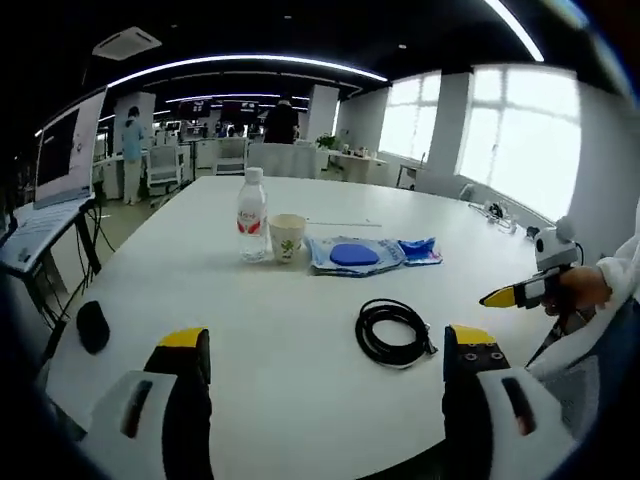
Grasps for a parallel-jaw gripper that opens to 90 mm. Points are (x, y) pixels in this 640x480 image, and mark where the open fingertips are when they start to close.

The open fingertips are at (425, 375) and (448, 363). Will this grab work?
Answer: No

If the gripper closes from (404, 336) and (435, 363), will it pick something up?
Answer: Yes

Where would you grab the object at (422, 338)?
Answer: [[393, 324], [435, 335]]

